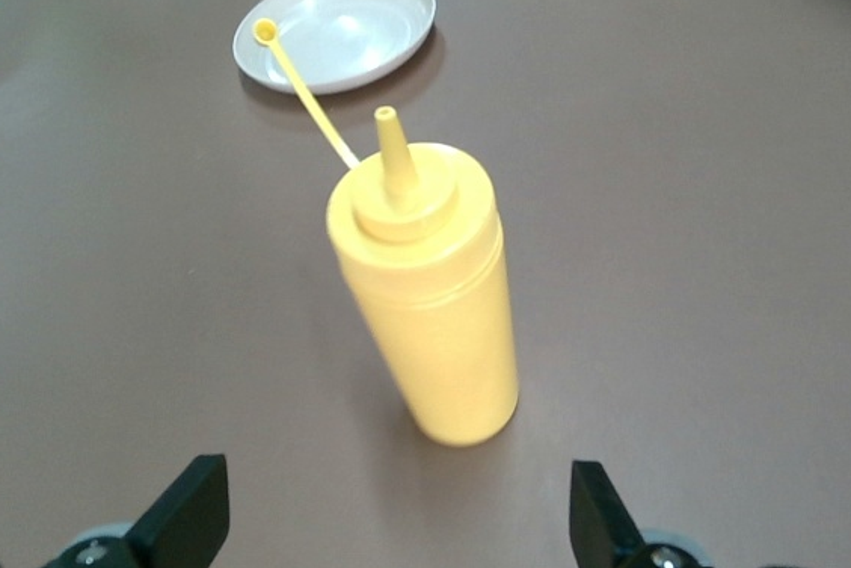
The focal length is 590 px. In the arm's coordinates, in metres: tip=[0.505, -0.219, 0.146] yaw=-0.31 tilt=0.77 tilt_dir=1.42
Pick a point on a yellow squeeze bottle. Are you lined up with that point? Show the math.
Yellow squeeze bottle: pixel (414, 216)
Spot straight below the gripper: (467, 565)
Error right in the picture ≈ 0.006 m, after correcting for the viewing angle (in raw pixels, the point is left of the landing spot)
Error up in the picture ≈ 0.076 m
Picture right, in the arm's axes = (cos(yaw), sin(yaw)) = (cos(-0.31), sin(-0.31)) = (0.952, -0.305)
Picture up, in the arm's axes = (-sin(yaw), cos(yaw)) = (0.305, 0.952)
Move = error right · picture right + error up · picture up = 0.006 · (0.952, -0.305) + 0.076 · (0.305, 0.952) = (0.029, 0.071) m
Goal = tip + move = (0.505, -0.219) + (0.029, 0.071) = (0.534, -0.148) m
Distance to move = √(0.029² + 0.071²) = 0.077 m
Lined up (within 0.02 m)? 0.077 ≥ 0.02, so no
